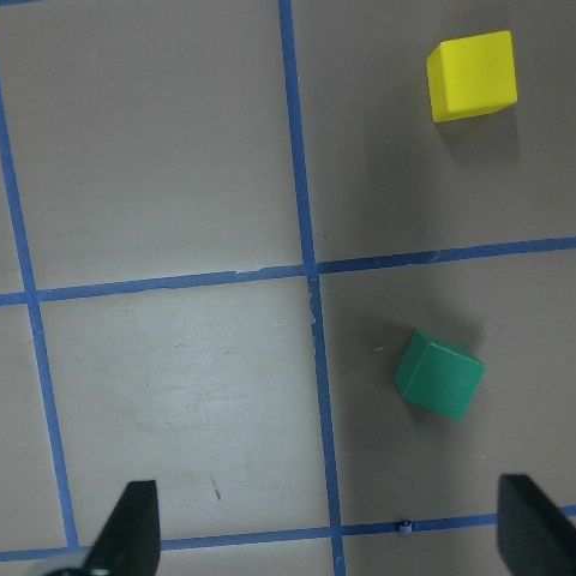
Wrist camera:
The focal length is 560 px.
Does reaching the yellow cube at pixel (471, 71) mean moving the hand left or right?
right

Along the gripper's forward direction, how far do the fingertips have left to the yellow cube at pixel (471, 71)?
25 cm

Along the hand's up/down axis, how far is the yellow cube at pixel (471, 71) from the gripper's pointing line?
up 18 cm

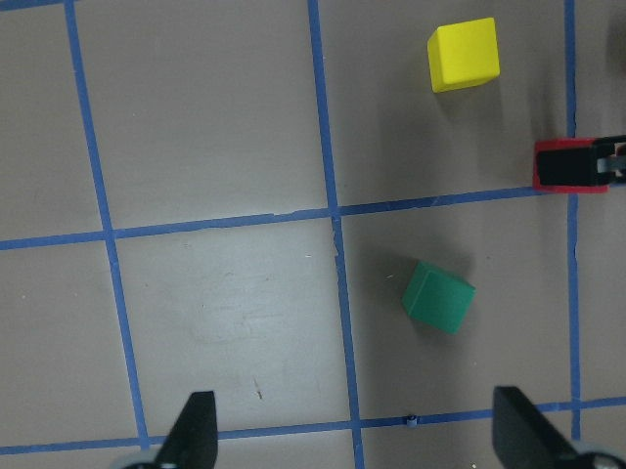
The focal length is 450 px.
Does reaching the yellow cube at pixel (464, 61) mean moving the hand left or right?
right

Along the gripper's forward direction, how far do the fingertips have left to the yellow cube at pixel (464, 61)?
26 cm

Along the hand's up/down axis, how far is the yellow cube at pixel (464, 61) from the gripper's pointing line?
up 18 cm

